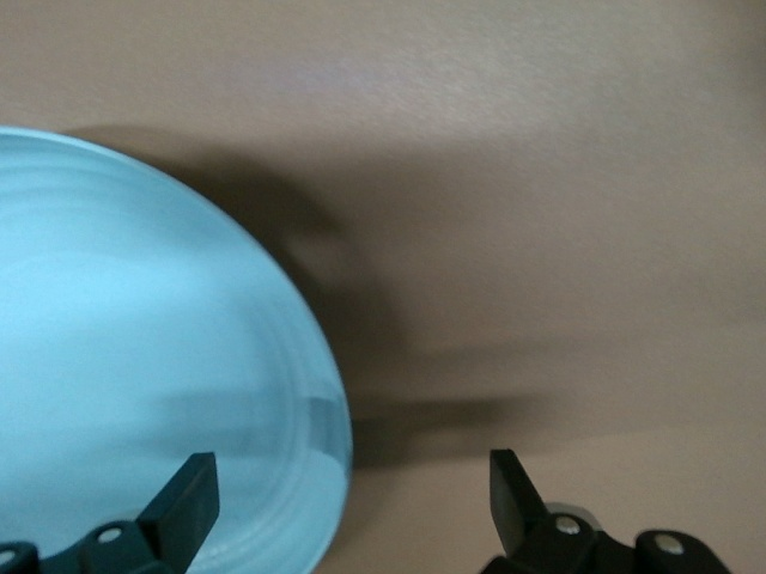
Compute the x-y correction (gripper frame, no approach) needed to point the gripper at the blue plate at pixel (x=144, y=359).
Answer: Go 8.0 centimetres left and 3.2 centimetres up.
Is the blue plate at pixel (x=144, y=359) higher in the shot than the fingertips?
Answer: Yes.
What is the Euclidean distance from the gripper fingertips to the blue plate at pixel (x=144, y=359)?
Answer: Around 8.7 centimetres, I'd say.
